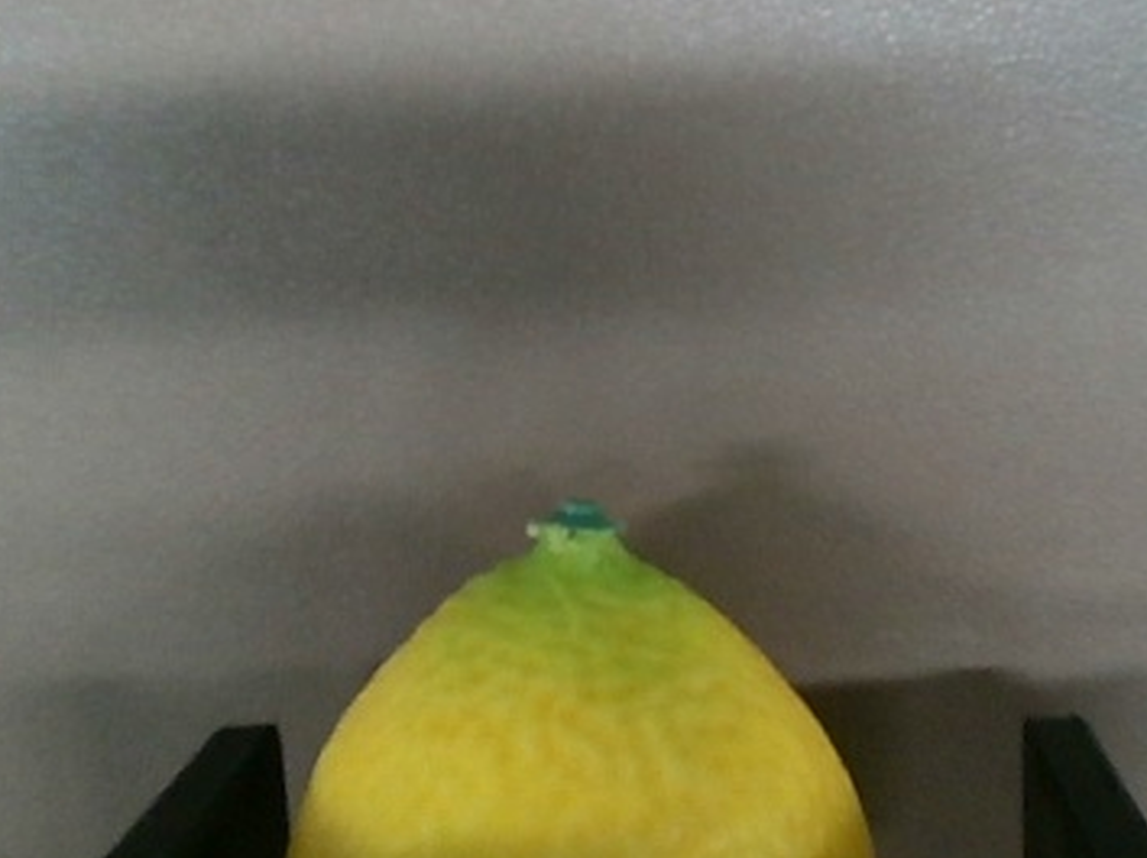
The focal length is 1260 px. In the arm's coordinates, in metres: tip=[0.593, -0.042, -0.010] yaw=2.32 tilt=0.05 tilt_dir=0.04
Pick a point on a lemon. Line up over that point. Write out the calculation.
Lemon: at (575, 830)
Spot straight below the gripper: (657, 739)
Offset right in the picture ≈ -0.002 m
Offset up in the picture ≈ 0.021 m, after correcting for the viewing angle (in raw pixels, the point is below the landing spot)
Picture right, in the arm's axes = (cos(yaw), sin(yaw)) = (cos(2.32), sin(2.32)) = (-0.681, 0.732)
Picture up, in the arm's axes = (-sin(yaw), cos(yaw)) = (-0.732, -0.681)
Move = offset right × picture right + offset up × picture up = -0.002 × (-0.681, 0.732) + 0.021 × (-0.732, -0.681) = (-0.014, -0.016) m
Goal = tip + move = (0.593, -0.042) + (-0.014, -0.016) = (0.579, -0.058) m
Distance to move = √((-0.014)² + (-0.016)²) = 0.021 m
Lined up before moving (within 0.02 m)? 0.021 ≥ 0.02, so no
